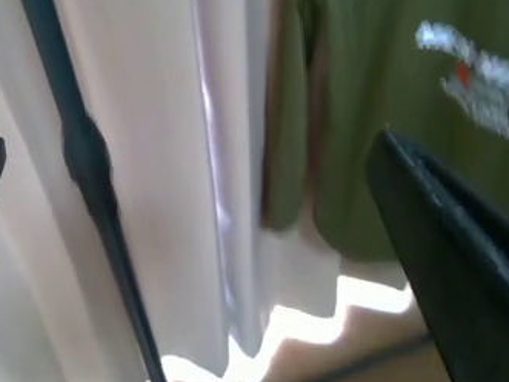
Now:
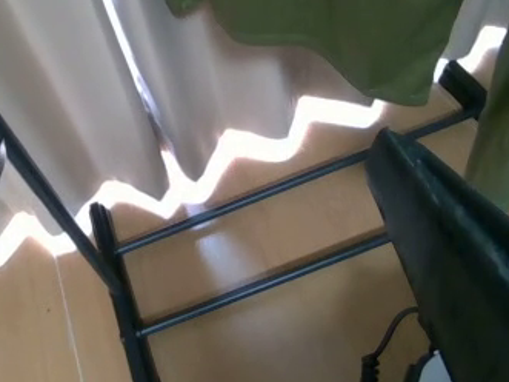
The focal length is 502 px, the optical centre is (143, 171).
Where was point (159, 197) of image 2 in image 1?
[219, 374]
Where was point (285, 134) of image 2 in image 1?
[331, 314]
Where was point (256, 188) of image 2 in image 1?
[310, 378]
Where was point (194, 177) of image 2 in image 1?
[251, 354]
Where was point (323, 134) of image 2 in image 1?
[362, 319]
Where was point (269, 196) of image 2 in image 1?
[322, 380]
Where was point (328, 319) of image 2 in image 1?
out of view
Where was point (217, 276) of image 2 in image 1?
out of view
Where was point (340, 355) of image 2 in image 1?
out of view
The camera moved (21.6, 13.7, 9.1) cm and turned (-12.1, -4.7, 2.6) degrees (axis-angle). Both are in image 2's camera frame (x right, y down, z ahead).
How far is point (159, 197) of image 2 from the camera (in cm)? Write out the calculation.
Same point in image 1: (219, 374)
Lens distortion: small
Without the rotation = (219, 374) rotated by (12.1, 4.7, -2.6) degrees = (263, 257)
Parallax in x = 263 - 159 = 104 px
Pixels from centre = 263 - 143 = 120 px
Depth = (focal length × move right - pixels from centre × move ahead) / parallax = (502 × 21.6 - 120 × 9.1) / 104 = (10843.2 - 1092) / 104 = 9751.2 / 104 = 93.8 cm
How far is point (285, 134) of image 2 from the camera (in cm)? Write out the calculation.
Same point in image 1: (331, 314)
Lens distortion: small
Without the rotation = (331, 314) rotated by (12.1, 4.7, -2.6) degrees = (376, 198)
Parallax in x = 376 - 285 = 91 px
Pixels from centre = 376 - 143 = 233 px
Depth = (focal length × move right - pixels from centre × move ahead) / parallax = (502 × 21.6 - 233 × 9.1) / 91 = (10843.2 - 2120.3) / 91 = 8722.9 / 91 = 95.9 cm
